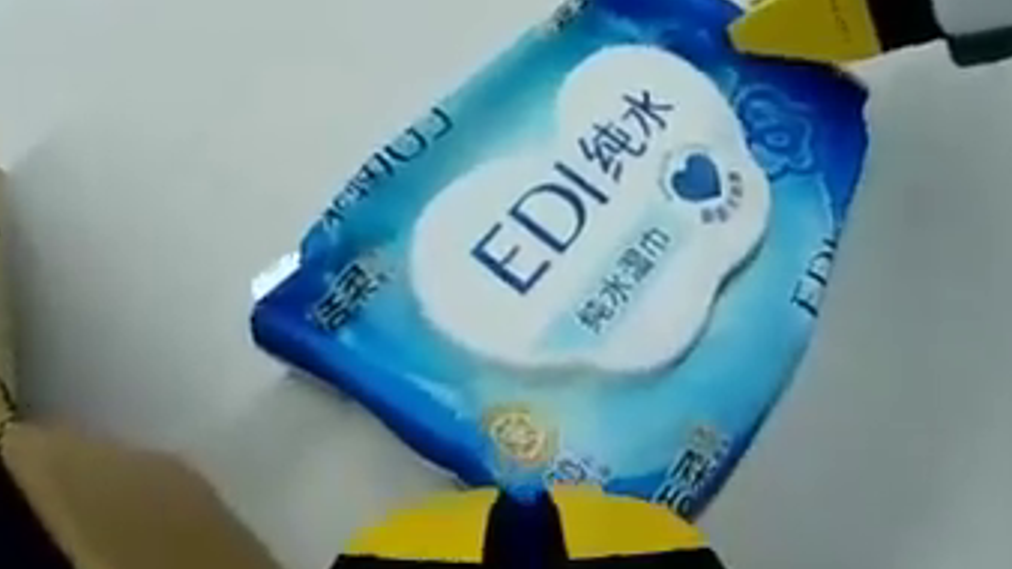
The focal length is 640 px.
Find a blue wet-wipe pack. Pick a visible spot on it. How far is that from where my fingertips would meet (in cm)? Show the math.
Where the fingertips would meet: at (515, 454), depth: about 12.4 cm
Blue wet-wipe pack: at (561, 283), depth: about 15.2 cm
Forward = object depth - fingertip depth = 15.2 - 12.4 = 2.8 cm
Right of the fingertips: about 1.1 cm
Down from the fingertips: about -3.3 cm
Distance = sqrt(forward^2 + right^2 + down^2) = sqrt(2.8^2 + 1.1^2 + (-3.3)^2) = 4.5 cm
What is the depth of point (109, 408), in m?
0.152
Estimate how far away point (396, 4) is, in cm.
23.5
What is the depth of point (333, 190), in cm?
19.4
